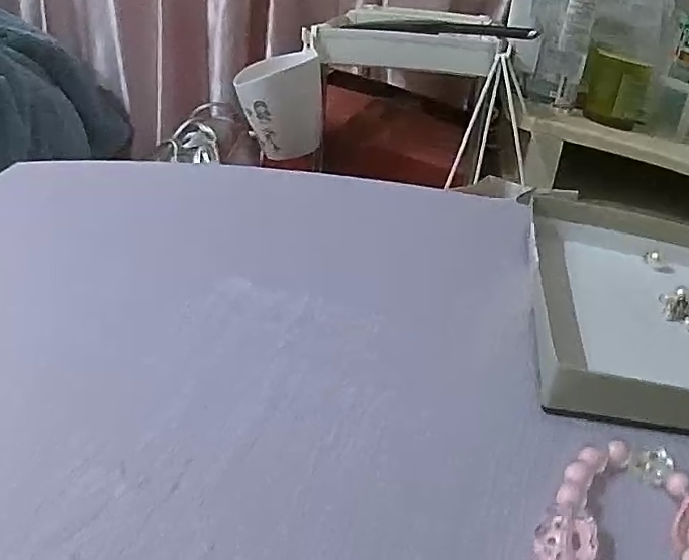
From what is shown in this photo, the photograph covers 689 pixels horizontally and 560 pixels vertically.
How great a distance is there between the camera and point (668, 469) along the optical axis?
0.726 feet

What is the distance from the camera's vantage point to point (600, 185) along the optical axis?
2.512 feet

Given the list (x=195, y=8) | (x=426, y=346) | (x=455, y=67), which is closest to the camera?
(x=426, y=346)

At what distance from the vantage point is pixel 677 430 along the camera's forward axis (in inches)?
9.75

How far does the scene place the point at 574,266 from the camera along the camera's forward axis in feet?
1.224

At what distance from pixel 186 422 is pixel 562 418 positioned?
0.528 ft

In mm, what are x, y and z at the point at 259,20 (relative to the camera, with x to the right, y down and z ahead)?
(-162, -461, 1024)

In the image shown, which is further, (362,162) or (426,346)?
(362,162)

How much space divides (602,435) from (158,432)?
0.620 feet

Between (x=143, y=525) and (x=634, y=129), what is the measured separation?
753 millimetres

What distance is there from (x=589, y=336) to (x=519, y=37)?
490 mm

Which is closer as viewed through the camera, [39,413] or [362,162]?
[39,413]

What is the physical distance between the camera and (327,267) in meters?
0.357

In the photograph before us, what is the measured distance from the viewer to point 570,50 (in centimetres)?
70.1

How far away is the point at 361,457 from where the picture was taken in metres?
0.233

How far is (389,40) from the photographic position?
2.165 ft

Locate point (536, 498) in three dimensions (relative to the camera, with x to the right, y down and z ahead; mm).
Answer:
(72, 81, 215)

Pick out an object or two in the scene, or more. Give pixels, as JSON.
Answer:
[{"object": "pink bead bracelet", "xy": [626, 536]}, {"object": "grey tray", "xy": [561, 308]}]
